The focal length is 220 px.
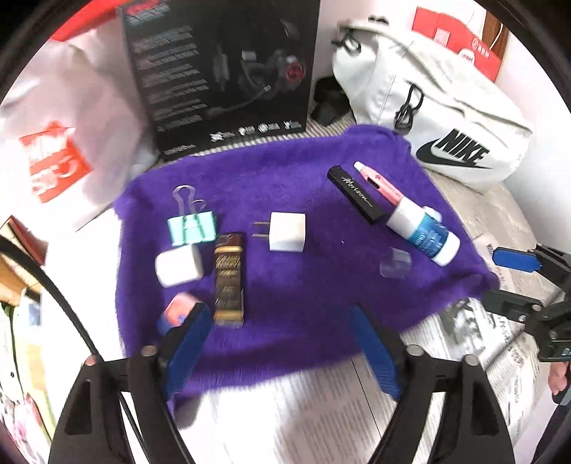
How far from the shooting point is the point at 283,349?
0.151 meters

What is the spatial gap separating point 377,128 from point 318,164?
10.1 cm

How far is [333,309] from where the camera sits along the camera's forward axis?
168 millimetres

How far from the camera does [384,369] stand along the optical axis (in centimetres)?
6.8

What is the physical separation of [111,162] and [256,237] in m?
0.188

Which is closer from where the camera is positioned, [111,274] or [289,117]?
[111,274]

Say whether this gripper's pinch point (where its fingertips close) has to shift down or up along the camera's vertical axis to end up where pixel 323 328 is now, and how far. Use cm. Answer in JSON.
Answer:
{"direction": "down", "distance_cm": 2.8}

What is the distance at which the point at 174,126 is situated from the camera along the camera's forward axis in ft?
0.704

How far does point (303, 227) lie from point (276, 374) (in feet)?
0.381

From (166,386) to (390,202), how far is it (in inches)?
10.00

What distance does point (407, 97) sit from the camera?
0.185 meters

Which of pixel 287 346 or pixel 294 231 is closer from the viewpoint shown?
pixel 287 346

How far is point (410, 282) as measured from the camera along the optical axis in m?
0.179

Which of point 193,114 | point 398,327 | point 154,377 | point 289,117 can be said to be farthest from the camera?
point 289,117

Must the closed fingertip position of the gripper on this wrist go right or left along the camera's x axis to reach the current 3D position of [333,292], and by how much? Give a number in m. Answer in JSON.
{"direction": "right", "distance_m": 0.043}

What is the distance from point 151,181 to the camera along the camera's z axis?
194 millimetres

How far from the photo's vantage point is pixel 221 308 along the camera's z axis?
15.6cm

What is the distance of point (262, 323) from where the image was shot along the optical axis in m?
0.161

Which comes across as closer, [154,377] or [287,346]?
[154,377]

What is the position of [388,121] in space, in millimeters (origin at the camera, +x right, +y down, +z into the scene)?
(138, -163, 226)

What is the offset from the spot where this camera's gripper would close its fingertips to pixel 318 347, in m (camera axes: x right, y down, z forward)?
(0.028, 0.041, 0.023)

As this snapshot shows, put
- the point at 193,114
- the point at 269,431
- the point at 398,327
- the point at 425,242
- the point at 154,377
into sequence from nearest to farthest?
the point at 154,377
the point at 269,431
the point at 398,327
the point at 425,242
the point at 193,114

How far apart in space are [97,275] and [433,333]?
348 millimetres

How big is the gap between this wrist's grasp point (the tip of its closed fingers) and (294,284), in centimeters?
4.8

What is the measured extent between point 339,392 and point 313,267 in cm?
10.7

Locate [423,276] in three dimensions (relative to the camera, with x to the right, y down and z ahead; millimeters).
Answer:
(139, 29, 182)

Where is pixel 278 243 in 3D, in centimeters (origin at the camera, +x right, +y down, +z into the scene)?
(-0.2, -0.3, 17.8)
